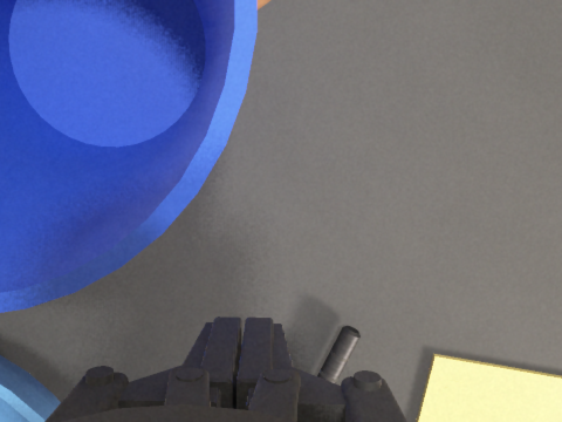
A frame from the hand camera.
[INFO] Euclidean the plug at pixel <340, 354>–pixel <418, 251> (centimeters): 4.1
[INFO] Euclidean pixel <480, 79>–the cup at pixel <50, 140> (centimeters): 12.7
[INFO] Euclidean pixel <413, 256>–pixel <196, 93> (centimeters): 8.5
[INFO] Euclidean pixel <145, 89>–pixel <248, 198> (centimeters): 4.5
